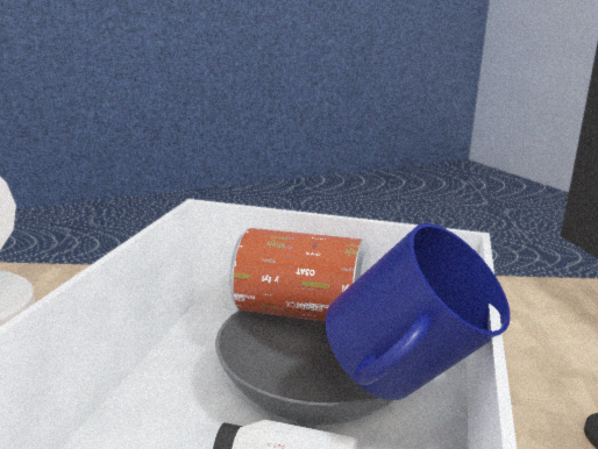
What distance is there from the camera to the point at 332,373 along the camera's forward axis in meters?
0.52

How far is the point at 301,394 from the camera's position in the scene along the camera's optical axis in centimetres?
49.2

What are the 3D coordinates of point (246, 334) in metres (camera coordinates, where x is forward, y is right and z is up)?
(0.528, -0.047, -0.098)

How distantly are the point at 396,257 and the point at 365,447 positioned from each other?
0.16 meters

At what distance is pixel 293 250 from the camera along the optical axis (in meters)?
0.49

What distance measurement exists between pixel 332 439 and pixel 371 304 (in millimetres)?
91

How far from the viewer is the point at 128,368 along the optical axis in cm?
51.6

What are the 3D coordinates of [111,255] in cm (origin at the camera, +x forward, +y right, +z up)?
(47.0, -15.0, -2.5)

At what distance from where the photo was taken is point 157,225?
537 millimetres

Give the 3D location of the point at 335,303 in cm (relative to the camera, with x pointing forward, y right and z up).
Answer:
(42.7, 2.7, -5.7)

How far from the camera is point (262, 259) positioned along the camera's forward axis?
1.599ft

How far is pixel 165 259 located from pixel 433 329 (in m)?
0.29

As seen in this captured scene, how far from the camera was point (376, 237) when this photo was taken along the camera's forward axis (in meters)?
0.57

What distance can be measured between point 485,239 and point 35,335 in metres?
0.37

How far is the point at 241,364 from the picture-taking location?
0.50 metres

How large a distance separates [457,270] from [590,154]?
22.7 centimetres

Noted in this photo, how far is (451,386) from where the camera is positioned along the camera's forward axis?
1.692ft
